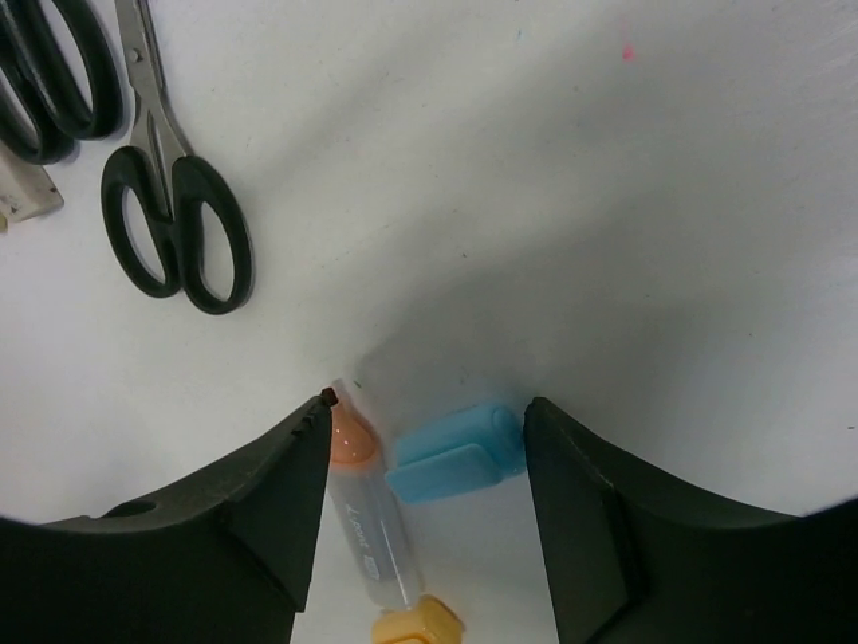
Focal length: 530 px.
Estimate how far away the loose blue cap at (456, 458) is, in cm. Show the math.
Actual size ≈ 2.3 cm
Edges: (444, 417), (467, 493)
Apparent size = √((467 − 444)² + (493 − 417)²) = 79 px
Depth = focal length × actual size / apparent size = 530 × 2.3 / 79 = 15.4 cm
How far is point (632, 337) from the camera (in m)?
0.12
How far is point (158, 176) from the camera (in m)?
0.16
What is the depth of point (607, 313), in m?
0.12
